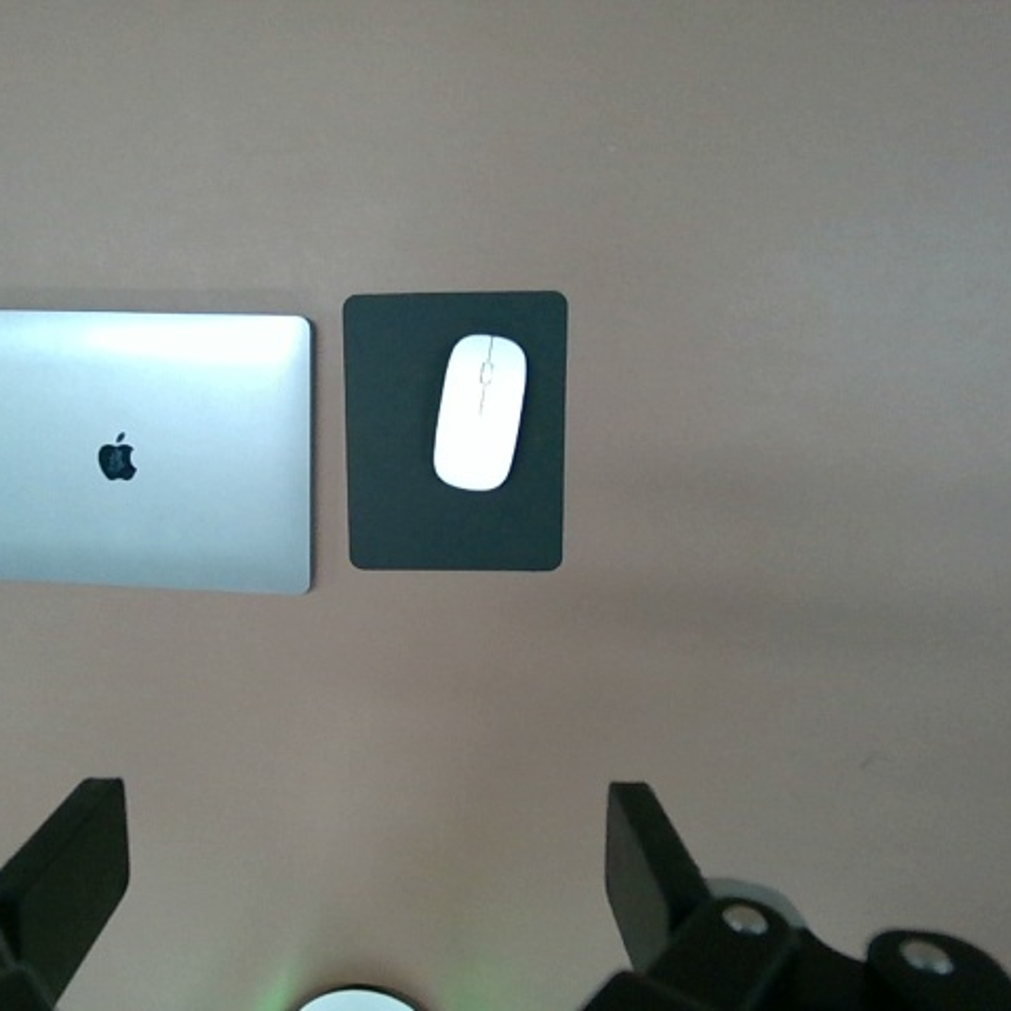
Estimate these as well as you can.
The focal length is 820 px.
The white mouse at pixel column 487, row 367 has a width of 2.2 inches.
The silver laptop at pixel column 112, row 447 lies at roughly 24.6 inches from the camera.
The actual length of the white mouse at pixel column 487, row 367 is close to 4.4 inches.
